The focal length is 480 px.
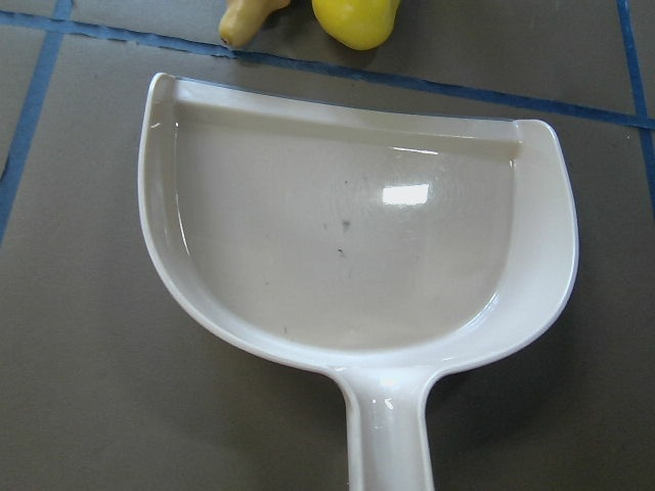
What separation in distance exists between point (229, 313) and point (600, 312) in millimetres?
218

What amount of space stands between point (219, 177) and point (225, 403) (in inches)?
4.80

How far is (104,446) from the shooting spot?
22.1 centimetres

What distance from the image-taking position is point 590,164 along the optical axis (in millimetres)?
318

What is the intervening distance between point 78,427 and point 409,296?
17.8cm

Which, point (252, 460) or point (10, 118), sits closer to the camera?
point (252, 460)

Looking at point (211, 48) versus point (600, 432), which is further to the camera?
point (211, 48)

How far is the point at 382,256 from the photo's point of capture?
0.271 meters

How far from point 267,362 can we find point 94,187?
132mm

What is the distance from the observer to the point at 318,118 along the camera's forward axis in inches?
11.46

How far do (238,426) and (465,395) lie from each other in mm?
120

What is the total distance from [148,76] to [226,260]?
12.3 centimetres

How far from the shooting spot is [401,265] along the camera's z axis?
0.271m

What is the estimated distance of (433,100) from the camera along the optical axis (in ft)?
1.024

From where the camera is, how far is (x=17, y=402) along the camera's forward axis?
22.0cm

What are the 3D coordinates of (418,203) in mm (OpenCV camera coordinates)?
(54, -27, 285)

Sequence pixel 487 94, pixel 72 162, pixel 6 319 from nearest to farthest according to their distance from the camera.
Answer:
1. pixel 6 319
2. pixel 72 162
3. pixel 487 94

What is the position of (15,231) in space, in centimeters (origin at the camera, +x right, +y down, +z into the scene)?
(-15.9, -0.8, 24.2)

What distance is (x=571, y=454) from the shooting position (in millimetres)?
257

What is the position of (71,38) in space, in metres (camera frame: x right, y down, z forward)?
(-0.152, -0.124, 0.280)

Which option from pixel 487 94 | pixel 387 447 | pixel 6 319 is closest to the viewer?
pixel 387 447

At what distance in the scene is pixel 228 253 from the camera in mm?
256

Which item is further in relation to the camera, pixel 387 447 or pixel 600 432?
pixel 600 432
